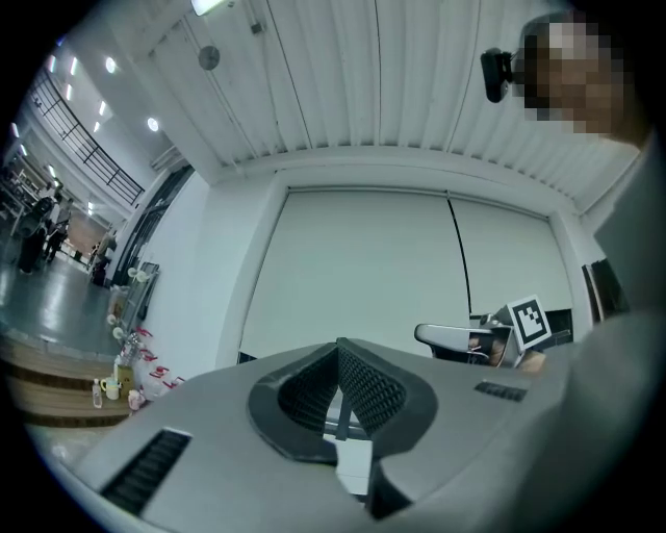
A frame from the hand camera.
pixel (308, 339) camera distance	987 mm.
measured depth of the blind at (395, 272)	1069 mm.
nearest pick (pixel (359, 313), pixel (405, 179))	Pixel (359, 313).
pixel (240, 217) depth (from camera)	1282 mm.
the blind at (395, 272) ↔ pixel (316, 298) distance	593 mm.
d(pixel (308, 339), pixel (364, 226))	968 mm.
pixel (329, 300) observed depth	1071 mm.
